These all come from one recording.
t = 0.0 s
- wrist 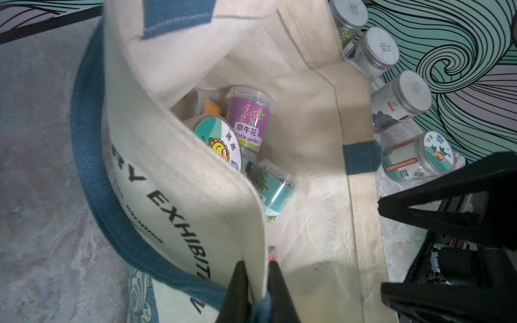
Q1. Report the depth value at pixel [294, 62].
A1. 7.4 inches

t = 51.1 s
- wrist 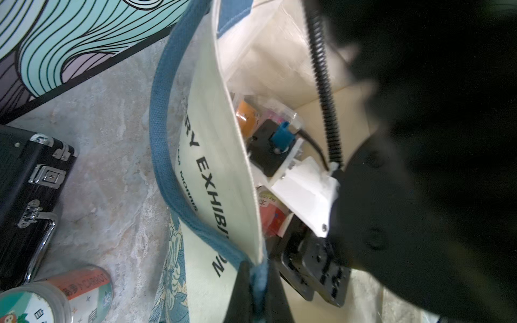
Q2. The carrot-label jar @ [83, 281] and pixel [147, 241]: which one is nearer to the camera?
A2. the carrot-label jar @ [83, 281]

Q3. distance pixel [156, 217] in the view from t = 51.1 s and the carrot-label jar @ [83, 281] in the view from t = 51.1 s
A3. 4.0 inches

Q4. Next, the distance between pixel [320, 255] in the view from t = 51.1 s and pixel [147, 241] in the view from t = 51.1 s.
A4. 10.3 inches

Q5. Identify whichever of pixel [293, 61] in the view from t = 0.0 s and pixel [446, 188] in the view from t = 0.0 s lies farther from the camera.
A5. pixel [293, 61] in the view from t = 0.0 s

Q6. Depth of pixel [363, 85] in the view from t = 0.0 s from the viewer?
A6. 7.8 inches

